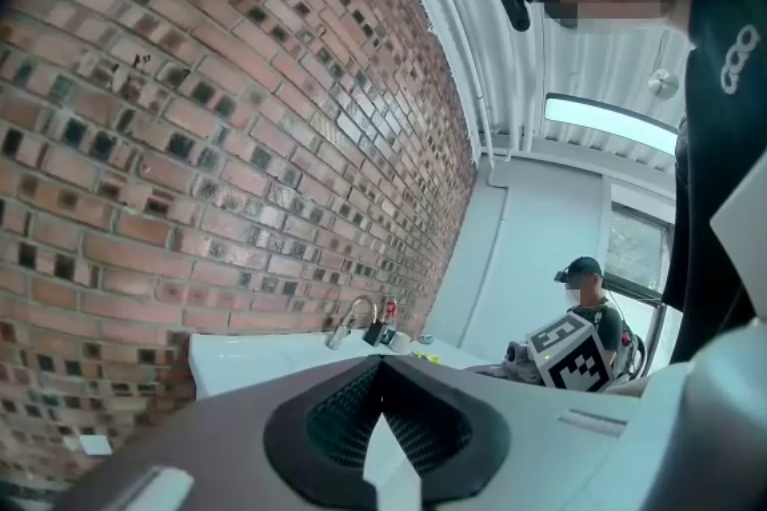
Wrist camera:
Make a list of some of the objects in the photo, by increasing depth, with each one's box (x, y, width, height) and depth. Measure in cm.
- silver faucet: [325, 295, 52, 56]; 76.9 cm
- red bottle: [380, 299, 18, 47]; 107.0 cm

